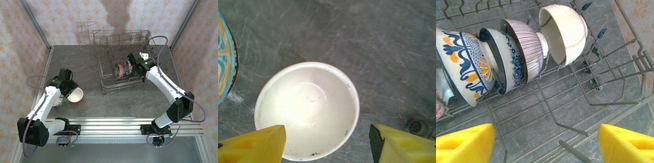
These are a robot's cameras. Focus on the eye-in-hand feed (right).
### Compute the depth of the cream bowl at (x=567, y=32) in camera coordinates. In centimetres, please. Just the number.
20.0

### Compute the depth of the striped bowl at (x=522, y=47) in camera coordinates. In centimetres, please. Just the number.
18.2

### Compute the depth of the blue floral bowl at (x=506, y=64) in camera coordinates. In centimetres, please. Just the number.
18.3

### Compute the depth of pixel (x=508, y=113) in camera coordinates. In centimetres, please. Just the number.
28.9

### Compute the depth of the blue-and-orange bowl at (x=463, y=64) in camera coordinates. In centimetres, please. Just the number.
15.6

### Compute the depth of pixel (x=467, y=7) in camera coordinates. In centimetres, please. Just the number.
32.1

